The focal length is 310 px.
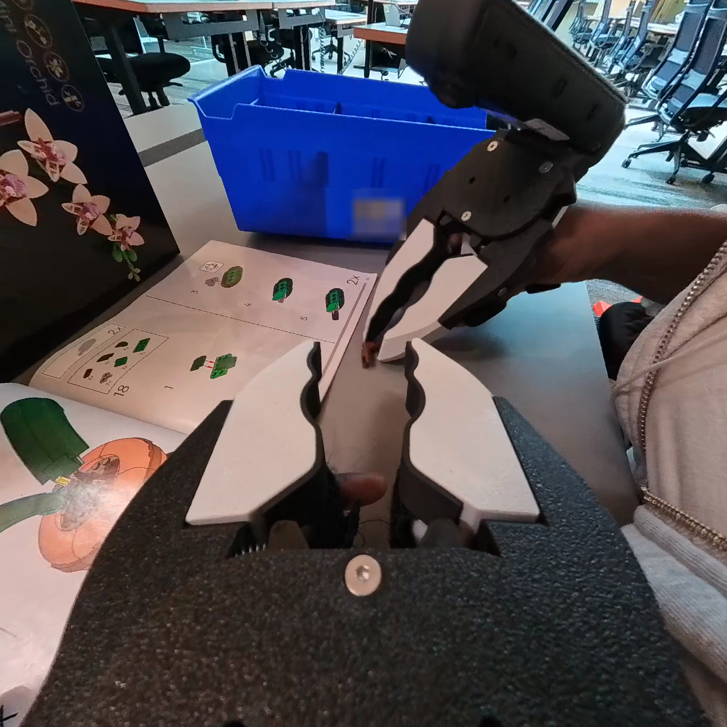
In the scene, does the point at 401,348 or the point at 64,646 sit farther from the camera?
the point at 401,348

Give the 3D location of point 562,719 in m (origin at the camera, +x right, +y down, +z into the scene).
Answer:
(0.024, 0.043, 0.037)

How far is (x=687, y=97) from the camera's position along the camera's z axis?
230.5cm

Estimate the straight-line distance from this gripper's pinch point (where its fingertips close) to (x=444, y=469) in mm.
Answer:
82

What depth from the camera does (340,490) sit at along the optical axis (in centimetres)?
12.1

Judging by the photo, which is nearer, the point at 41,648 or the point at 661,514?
the point at 41,648

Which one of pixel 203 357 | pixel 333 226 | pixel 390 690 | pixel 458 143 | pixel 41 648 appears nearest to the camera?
pixel 390 690

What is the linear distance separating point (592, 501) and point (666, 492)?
0.13 m

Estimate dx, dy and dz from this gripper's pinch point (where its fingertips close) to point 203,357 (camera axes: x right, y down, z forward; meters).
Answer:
(-0.112, 0.005, 0.068)

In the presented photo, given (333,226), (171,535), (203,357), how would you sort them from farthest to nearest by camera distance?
(333,226) → (203,357) → (171,535)

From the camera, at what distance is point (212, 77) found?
3567mm

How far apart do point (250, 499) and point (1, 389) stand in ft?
0.69

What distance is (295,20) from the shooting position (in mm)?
2547

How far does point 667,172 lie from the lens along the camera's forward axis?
2710mm

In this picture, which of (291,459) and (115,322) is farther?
(115,322)

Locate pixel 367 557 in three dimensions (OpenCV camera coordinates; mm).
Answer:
(1, 33, 52)

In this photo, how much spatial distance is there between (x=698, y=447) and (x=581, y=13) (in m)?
7.99

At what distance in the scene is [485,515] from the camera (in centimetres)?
6.2

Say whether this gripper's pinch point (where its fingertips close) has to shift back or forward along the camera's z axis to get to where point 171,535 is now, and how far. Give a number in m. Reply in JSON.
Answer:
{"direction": "back", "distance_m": 0.085}

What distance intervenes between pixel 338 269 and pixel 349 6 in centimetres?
604.6

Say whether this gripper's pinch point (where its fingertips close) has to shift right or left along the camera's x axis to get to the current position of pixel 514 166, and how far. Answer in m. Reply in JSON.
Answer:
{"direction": "right", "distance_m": 0.082}

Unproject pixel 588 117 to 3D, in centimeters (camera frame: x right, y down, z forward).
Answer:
(10.3, -11.3, 14.0)

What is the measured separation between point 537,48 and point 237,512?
17.8 cm

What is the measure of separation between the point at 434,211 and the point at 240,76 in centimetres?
27.2

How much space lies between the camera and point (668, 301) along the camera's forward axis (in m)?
0.20

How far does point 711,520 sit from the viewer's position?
12.4cm

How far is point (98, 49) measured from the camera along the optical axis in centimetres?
199.4
